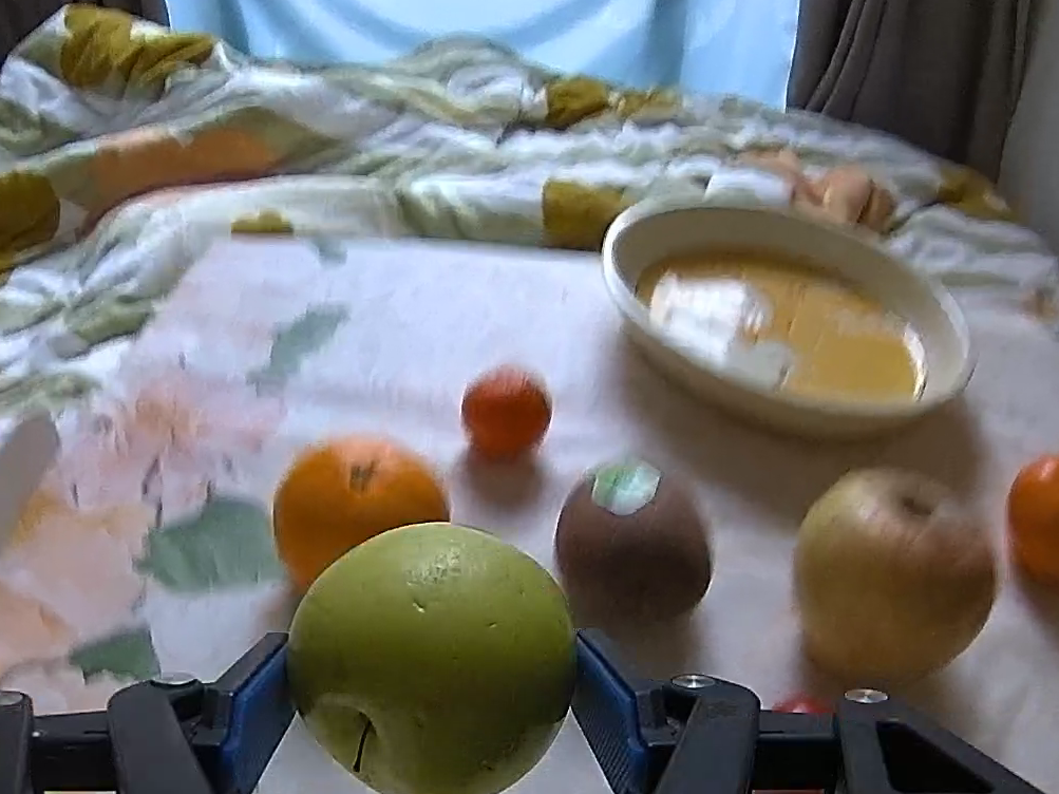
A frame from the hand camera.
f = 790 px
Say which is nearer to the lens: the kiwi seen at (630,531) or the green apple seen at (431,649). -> green apple
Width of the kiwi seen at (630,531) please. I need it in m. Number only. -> 0.05
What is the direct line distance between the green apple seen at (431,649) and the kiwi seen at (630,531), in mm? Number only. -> 133
